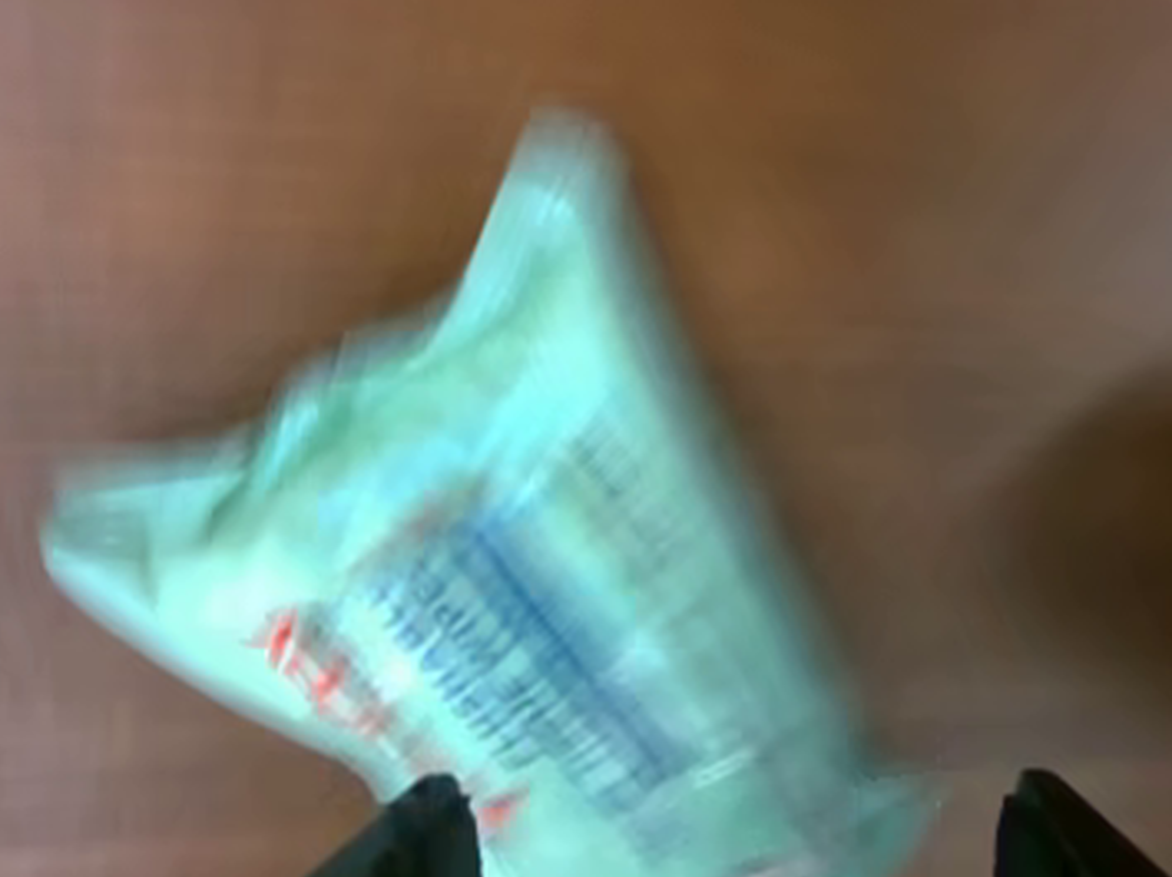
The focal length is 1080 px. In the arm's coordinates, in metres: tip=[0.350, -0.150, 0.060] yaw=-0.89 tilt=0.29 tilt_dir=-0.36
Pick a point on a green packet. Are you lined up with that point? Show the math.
Green packet: at (458, 570)
Spot straight below the gripper: (615, 526)
Gap right in the picture ~ -0.023 m
Gap up in the picture ~ 0.005 m (measured parallel to the ground, though from here the point appears below the landing spot)
Picture right, in the arm's axes = (cos(yaw), sin(yaw)) = (cos(-0.89), sin(-0.89)) = (0.629, -0.777)
Picture up, in the arm's axes = (-sin(yaw), cos(yaw)) = (0.777, 0.629)
Move = gap right * picture right + gap up * picture up = -0.023 * (0.629, -0.777) + 0.005 * (0.777, 0.629) = (-0.011, 0.021) m
Goal = tip + move = (0.350, -0.150) + (-0.011, 0.021) = (0.339, -0.129) m
Distance to move = sqrt((-0.011)**2 + 0.021**2) = 0.024 m
Lined up (within 0.02 m)? 0.024 >= 0.02, so no
